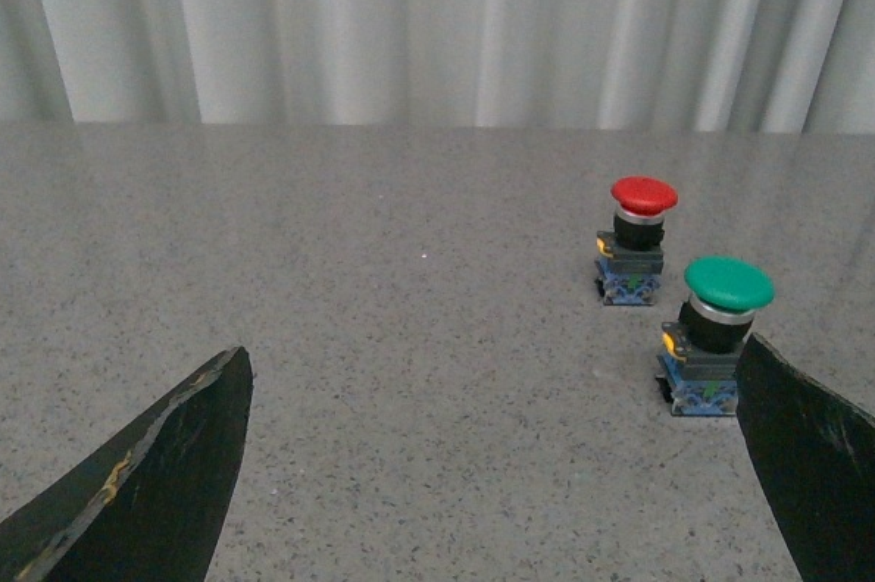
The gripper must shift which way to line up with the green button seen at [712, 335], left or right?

Right.

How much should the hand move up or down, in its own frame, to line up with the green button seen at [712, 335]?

Down by 10.7 centimeters.

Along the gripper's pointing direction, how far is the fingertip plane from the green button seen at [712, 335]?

13.6 centimeters.

